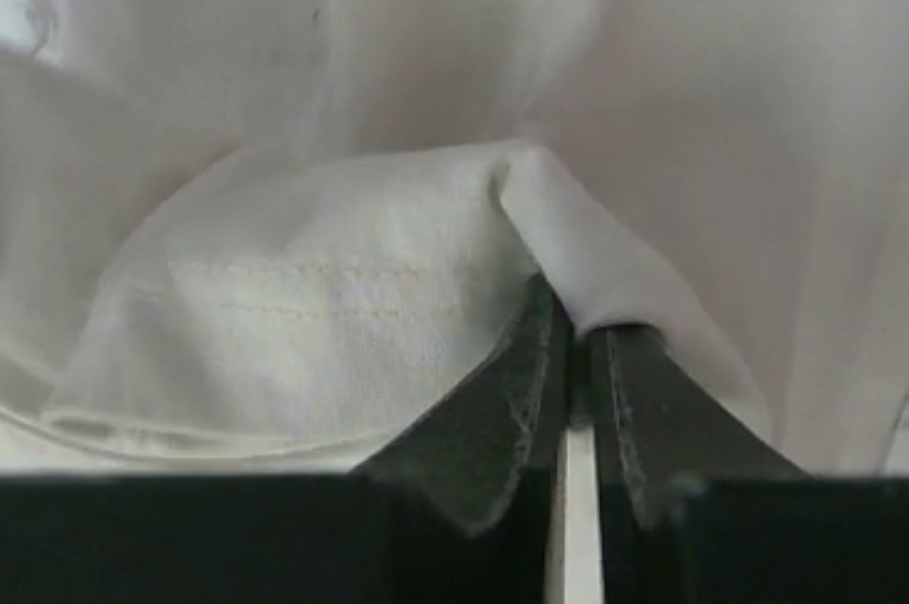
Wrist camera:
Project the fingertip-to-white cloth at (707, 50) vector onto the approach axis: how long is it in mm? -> 52 mm
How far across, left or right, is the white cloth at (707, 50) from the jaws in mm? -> right by 23 mm
